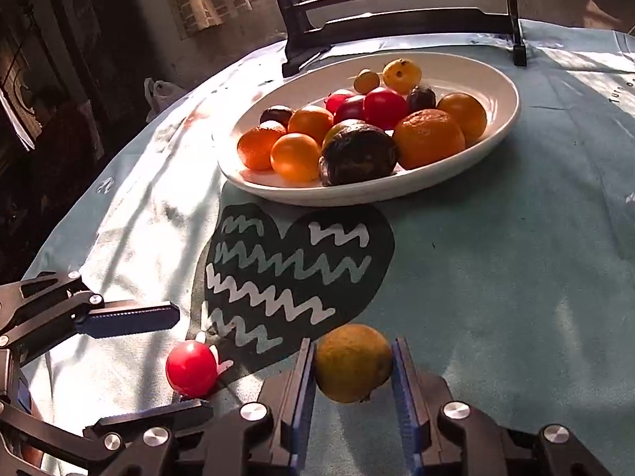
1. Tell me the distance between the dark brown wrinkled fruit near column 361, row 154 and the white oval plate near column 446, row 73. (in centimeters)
19.7 centimeters
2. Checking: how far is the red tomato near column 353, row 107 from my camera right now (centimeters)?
22.6 centimeters
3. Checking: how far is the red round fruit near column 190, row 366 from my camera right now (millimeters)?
147 millimeters
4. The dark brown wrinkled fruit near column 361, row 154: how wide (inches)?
1.7 inches
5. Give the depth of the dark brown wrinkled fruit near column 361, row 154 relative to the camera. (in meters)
0.174 meters
